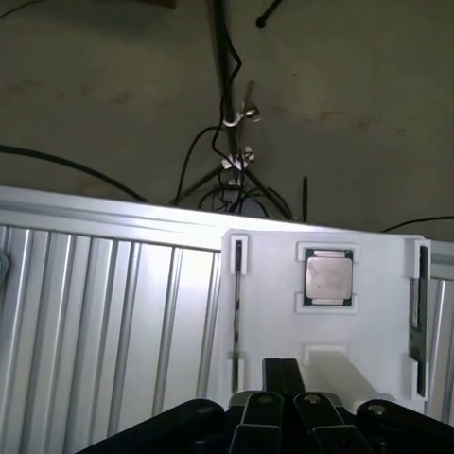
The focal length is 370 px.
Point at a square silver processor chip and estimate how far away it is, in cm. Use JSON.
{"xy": [328, 269], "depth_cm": 33.9}
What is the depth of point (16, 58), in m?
1.213
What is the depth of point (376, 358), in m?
0.351
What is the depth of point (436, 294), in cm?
36.5
